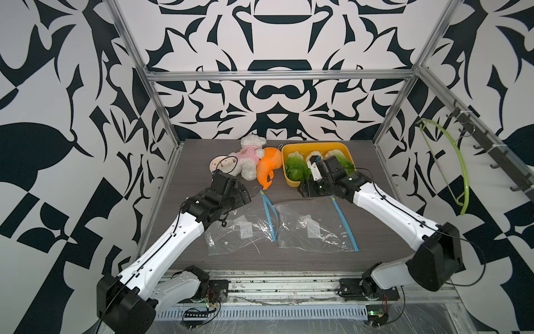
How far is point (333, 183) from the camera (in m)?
0.63
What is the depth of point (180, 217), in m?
0.49
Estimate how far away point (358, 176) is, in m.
0.59
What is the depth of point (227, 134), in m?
1.24
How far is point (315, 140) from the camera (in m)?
1.28
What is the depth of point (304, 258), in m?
0.83
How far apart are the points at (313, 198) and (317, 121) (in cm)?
44.9
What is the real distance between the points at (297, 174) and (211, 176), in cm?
43.4
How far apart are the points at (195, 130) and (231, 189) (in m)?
0.73
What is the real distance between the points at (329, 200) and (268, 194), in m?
0.29
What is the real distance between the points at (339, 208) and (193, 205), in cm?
67.1
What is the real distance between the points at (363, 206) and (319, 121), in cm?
72.0
